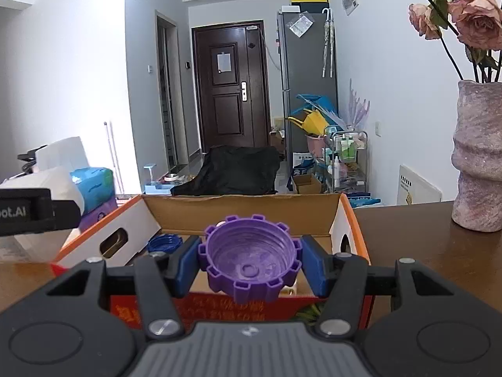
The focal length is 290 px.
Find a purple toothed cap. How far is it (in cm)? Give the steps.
Pixel: (250, 258)
Endpoints: (200, 261), (299, 257)
Size in pixels = sqrt((299 - 200)^2 + (261 - 257)^2) = 99 px
Physical size ≈ 4.3 cm
Distance = focal length * physical size / size in pixels = 290 * 4.3 / 99 = 12.6 cm
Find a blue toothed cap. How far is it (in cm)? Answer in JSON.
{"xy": [165, 243], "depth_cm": 40.4}
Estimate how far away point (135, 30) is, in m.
2.54
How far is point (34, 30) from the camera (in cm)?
233.1
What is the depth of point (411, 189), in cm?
119.0
